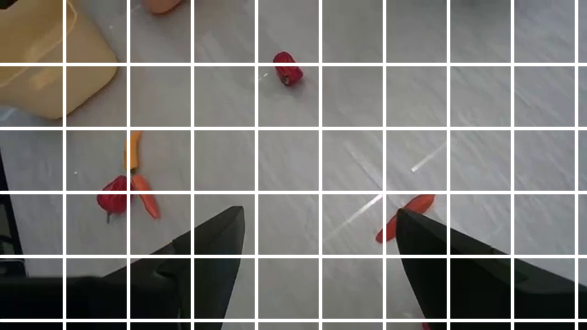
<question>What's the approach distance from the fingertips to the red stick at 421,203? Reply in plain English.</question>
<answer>11.9 cm more.</answer>
